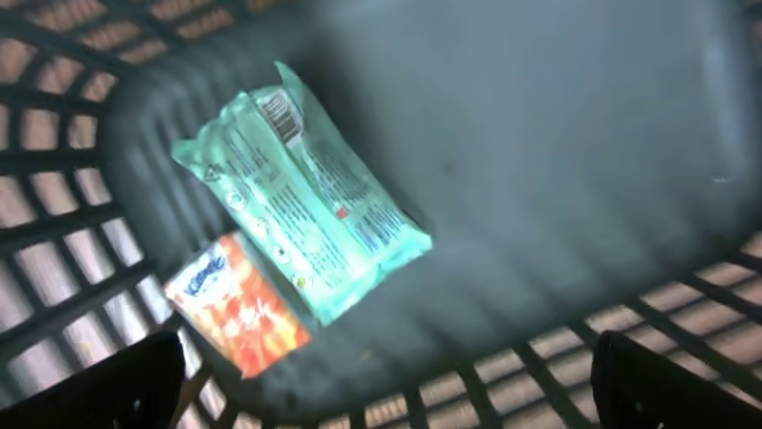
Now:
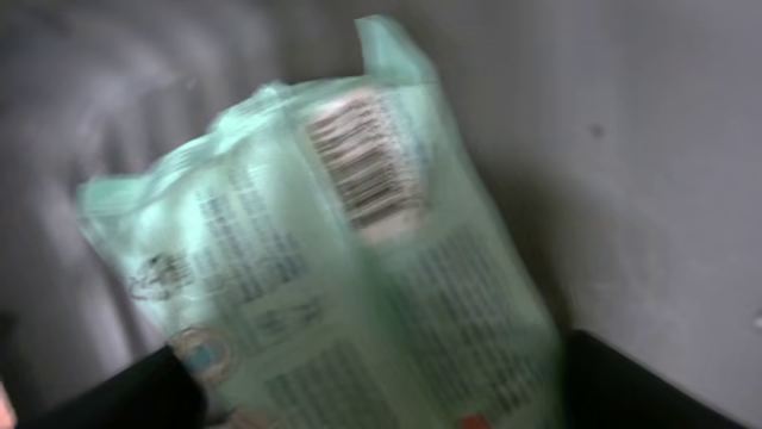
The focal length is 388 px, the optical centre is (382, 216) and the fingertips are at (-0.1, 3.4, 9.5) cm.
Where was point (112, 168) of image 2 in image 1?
[160, 136]
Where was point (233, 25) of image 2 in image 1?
[213, 66]
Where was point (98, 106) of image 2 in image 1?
[152, 109]
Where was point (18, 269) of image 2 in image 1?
[124, 186]
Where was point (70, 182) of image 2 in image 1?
[141, 145]
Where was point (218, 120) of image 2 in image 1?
[222, 110]
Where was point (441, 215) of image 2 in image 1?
[312, 133]
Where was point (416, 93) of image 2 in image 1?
[295, 89]
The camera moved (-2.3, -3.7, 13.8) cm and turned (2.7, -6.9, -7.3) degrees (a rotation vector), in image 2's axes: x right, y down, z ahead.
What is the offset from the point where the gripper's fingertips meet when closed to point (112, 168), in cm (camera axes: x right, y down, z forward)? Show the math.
In image 1: (160, 136)
Lens distortion: small
With the camera's turn undone = (160, 136) rotated by (-2.7, 6.9, 7.3) degrees = (230, 136)
Parallax in x = 230 - 112 = 118 px
Pixels from centre = 230 - 382 = -152 px
Depth = (focal length × move right - pixels from centre × move ahead) / parallax = (388 × (-2.3) - (-152) × 13.8) / 118 = (-892.4 - (-2097.6)) / 118 = 1205.2 / 118 = 10.2 cm
Right of the camera = (x - centre x) × depth / focal length = (112 - 382) × 10.2 / 388 = -7.1 cm
Down from the camera = (y - centre y) × depth / focal length = (168 - 216) × 10.2 / 388 = -1.3 cm
Offset = (right, down, depth) - fingertips = (-7.1, -1.3, 10.2) - (-0.1, 3.4, 9.5) = (-7.0, -4.7, 0.7) cm
Is that point where the fingertips would close? no
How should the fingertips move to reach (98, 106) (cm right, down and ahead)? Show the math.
In image 1: (152, 109)
Lens distortion: small
With the camera's turn undone = (152, 109) rotated by (-2.7, 6.9, 7.3) degrees = (226, 111)
Parallax in x = 226 - 98 = 128 px
Pixels from centre = 226 - 382 = -156 px
Depth = (focal length × move right - pixels from centre × move ahead) / parallax = (388 × (-2.3) - (-156) × 13.8) / 128 = (-892.4 - (-2152.8)) / 128 = 1260.4 / 128 = 9.8 cm
Right of the camera = (x - centre x) × depth / focal length = (98 - 382) × 9.8 / 388 = -7.2 cm
Down from the camera = (y - centre y) × depth / focal length = (106 - 216) × 9.8 / 388 = -2.8 cm
Offset = (right, down, depth) - fingertips = (-7.2, -2.8, 9.8) - (-0.1, 3.4, 9.5) = (-7.1, -6.2, 0.3) cm
Is that point where the fingertips would close? no
